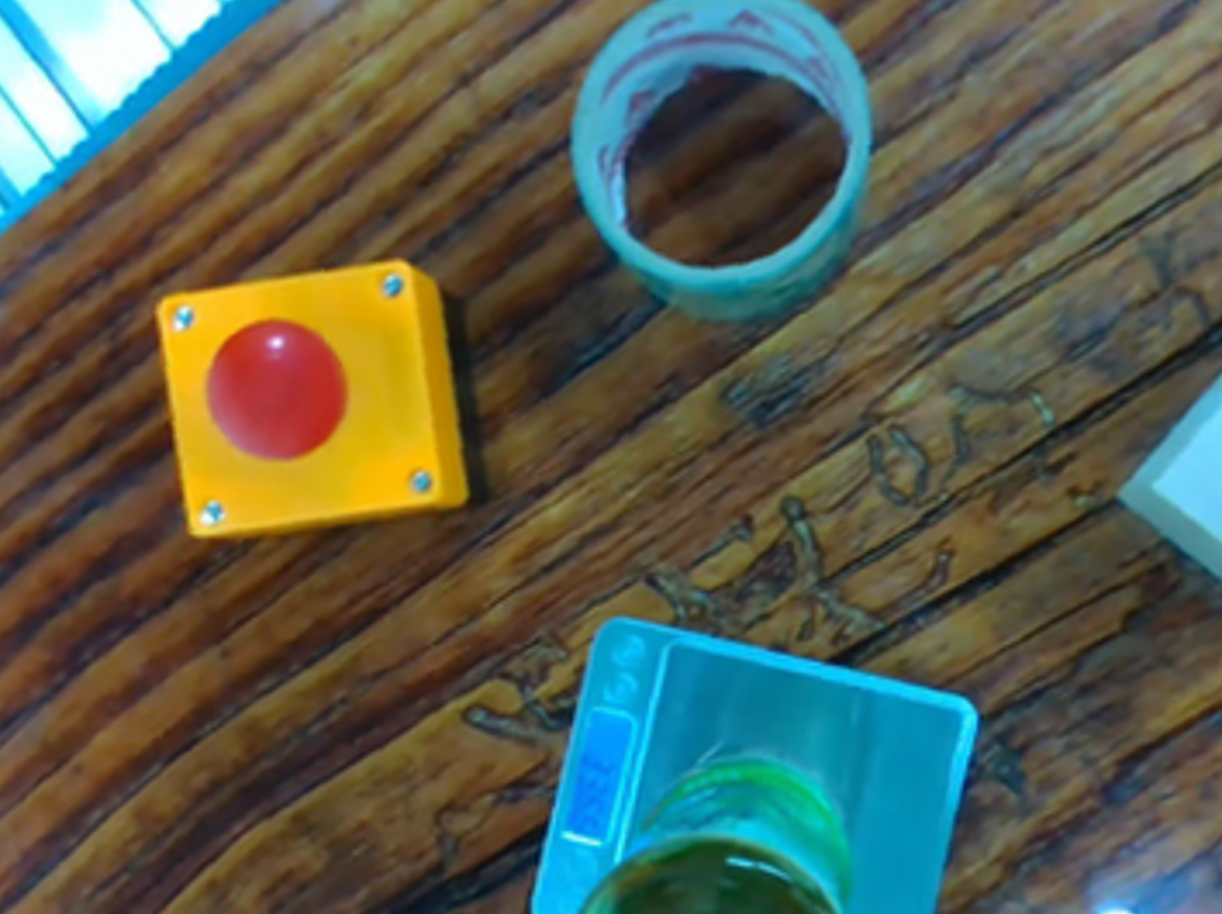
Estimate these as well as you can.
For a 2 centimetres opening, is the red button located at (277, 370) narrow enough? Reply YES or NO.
NO.
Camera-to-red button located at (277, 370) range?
Approximately 44.2 centimetres.
